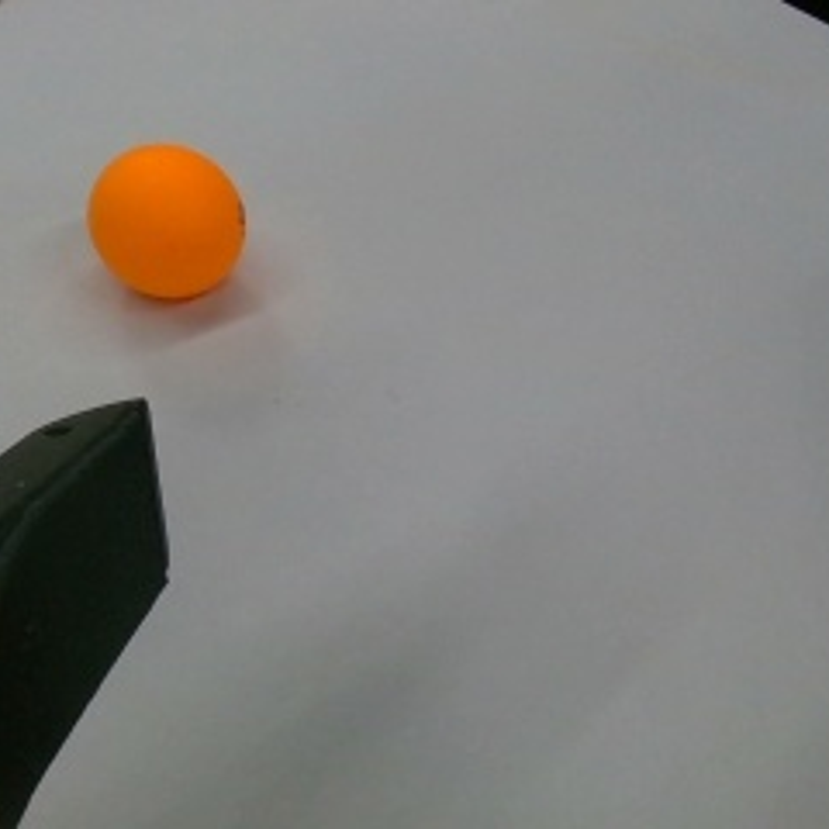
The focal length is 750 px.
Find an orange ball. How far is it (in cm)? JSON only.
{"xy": [164, 208], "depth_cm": 19.0}
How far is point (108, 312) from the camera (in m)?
0.21
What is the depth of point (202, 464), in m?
0.18
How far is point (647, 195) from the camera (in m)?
0.29
